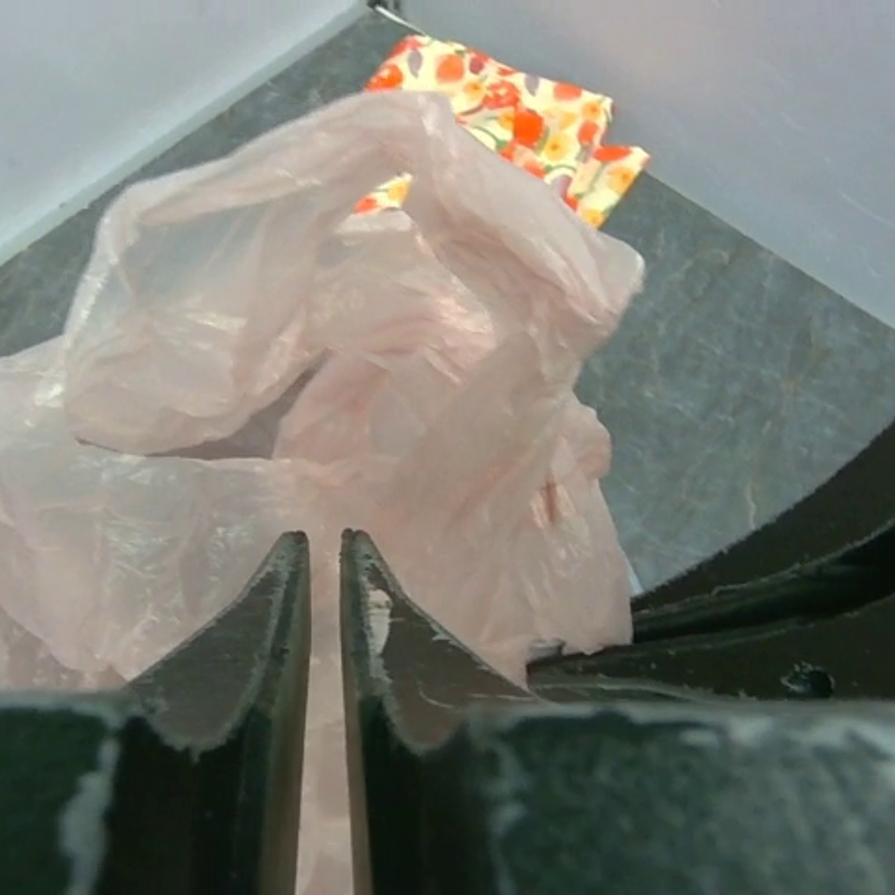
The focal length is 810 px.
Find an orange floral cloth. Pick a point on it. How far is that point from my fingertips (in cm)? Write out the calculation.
Where the fingertips would meet: at (323, 551), depth ≈ 14.9 cm
Orange floral cloth: at (532, 116), depth ≈ 68.9 cm
Forward = object depth - fingertip depth = 68.9 - 14.9 = 54.0 cm
Right of the fingertips ≈ 17.3 cm
Down from the fingertips ≈ -30.5 cm
Total distance = sqrt(forward^2 + right^2 + down^2) = sqrt(54.0^2 + 17.3^2 + (-30.5)^2) = 64.4 cm
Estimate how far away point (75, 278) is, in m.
0.658
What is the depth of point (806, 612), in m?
0.144
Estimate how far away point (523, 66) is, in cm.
76.5
